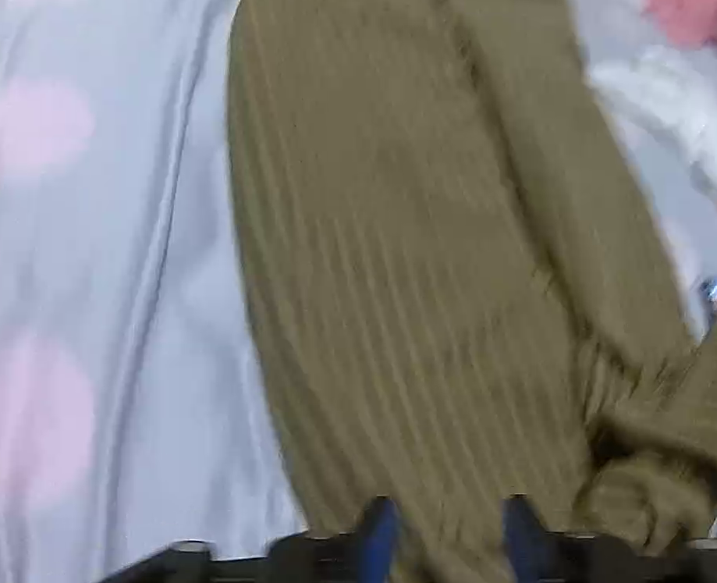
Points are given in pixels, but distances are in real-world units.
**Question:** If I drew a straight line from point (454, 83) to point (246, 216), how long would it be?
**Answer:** Estimated: 6.8 inches.

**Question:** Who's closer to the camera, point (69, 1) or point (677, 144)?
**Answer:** It looks like point (69, 1) is nearer.

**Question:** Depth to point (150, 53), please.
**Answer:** Depth: 11.7 inches.

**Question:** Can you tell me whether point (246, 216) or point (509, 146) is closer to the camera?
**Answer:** That would be point (246, 216).

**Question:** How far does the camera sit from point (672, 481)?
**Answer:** About 9.2 inches.

